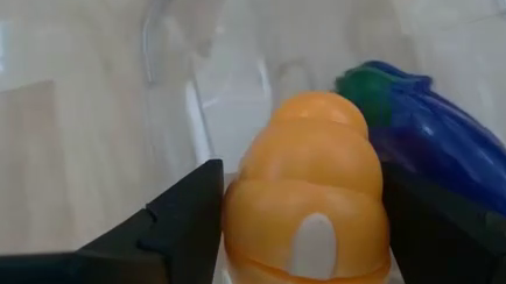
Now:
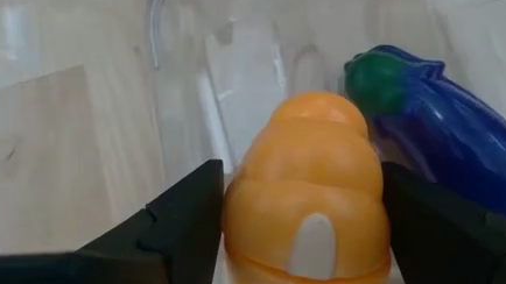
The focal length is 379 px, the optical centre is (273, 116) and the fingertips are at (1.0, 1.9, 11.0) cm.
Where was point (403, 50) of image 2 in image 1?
[393, 66]
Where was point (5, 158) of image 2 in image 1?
out of view
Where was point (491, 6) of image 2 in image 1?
[472, 25]
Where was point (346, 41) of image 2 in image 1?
[328, 58]
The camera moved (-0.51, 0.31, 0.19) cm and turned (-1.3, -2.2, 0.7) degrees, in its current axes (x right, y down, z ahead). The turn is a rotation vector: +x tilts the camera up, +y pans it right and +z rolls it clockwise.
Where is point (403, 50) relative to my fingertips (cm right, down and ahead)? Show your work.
Same point in image 1: (393, 66)
Lens distortion: small
Corrected for the turn = (393, 66) rotated by (1.3, 2.2, -0.7) degrees = (409, 55)
Shift in x = 409 - 403 = 6 px, too small to triangulate
Depth by eye ≈ 12.3 cm
Right of the camera = (x - centre x) × depth / focal length = (403 - 273) × 12.3 / 379 = 4.2 cm
Down from the camera = (y - centre y) × depth / focal length = (50 - 116) × 12.3 / 379 = -2.1 cm
From the fingertips = (right, down, depth) - fingertips = (4.2, -2.1, 12.3) - (1.0, 1.9, 11.0) = (3.2, -4.0, 1.3) cm
Between the fingers? no
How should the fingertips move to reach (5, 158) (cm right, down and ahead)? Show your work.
Same point in image 1: out of view, so can't triangulate
Depth by eye ≈ 14.8 cm
Right of the camera = (x - centre x) × depth / focal length = (5 - 273) × 14.8 / 379 = -10.5 cm
Down from the camera = (y - centre y) × depth / focal length = (158 - 116) × 14.8 / 379 = 1.6 cm
From the fingertips = (right, down, depth) - fingertips = (-10.5, 1.6, 14.8) - (1.0, 1.9, 11.0) = (-11.5, -0.3, 3.8) cm
Between the fingers? no
